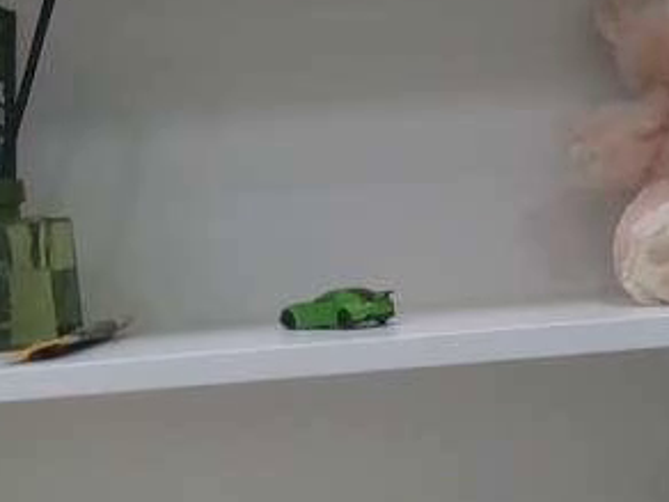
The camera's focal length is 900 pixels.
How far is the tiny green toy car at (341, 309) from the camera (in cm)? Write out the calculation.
True size ≈ 7.6 cm
Edge pixels: (282, 309), (395, 309)
Apparent size = 395 − 282 = 113 px
Distance = focal length × true size ÷ apparent size = 900 × 7.6 ÷ 113 = 60.5 cm
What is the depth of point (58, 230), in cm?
61.4
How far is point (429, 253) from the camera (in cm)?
73.3
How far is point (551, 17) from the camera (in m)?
0.710
